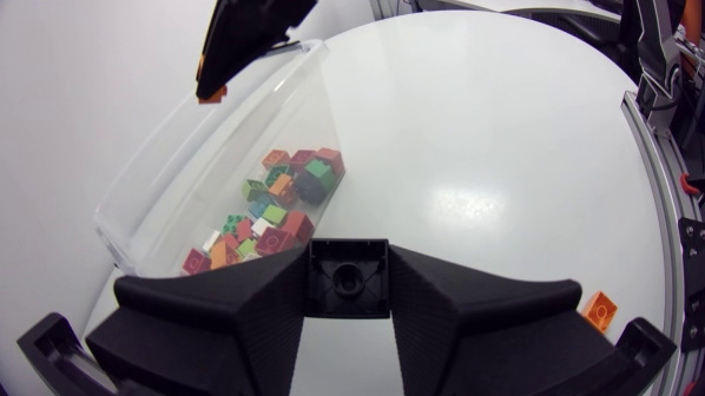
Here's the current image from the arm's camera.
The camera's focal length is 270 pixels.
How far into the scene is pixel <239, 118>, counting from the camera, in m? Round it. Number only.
0.59
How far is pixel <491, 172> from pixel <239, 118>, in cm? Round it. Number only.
56
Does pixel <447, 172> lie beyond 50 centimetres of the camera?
No
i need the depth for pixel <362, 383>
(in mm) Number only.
202
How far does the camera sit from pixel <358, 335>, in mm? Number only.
233
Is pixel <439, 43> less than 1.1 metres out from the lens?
Yes
